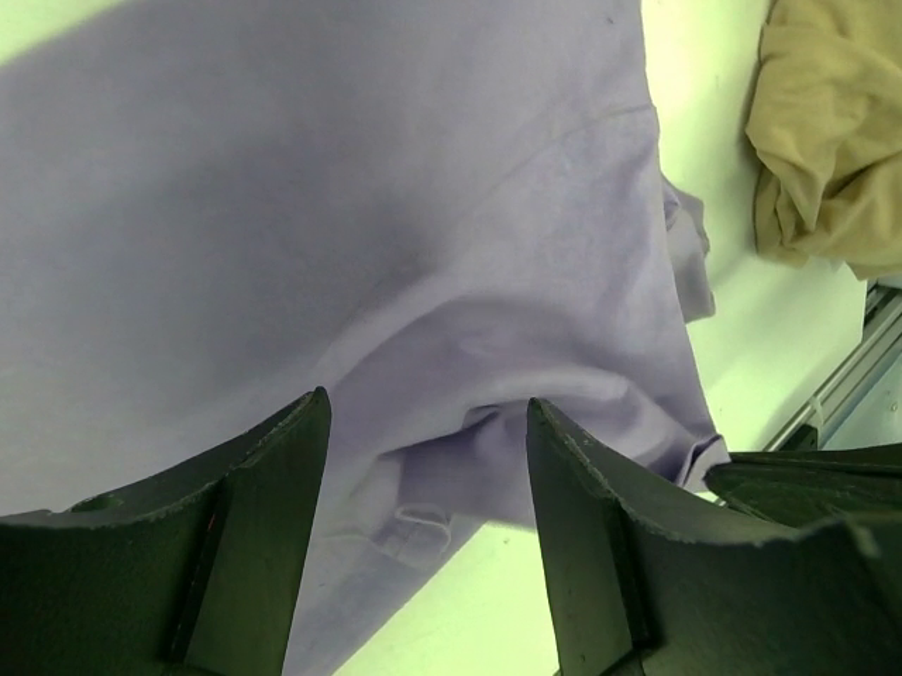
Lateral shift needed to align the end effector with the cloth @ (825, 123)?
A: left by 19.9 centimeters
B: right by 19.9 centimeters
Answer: B
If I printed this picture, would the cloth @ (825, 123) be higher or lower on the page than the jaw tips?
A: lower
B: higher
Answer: B
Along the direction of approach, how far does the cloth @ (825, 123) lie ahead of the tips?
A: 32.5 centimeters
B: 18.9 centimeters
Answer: B
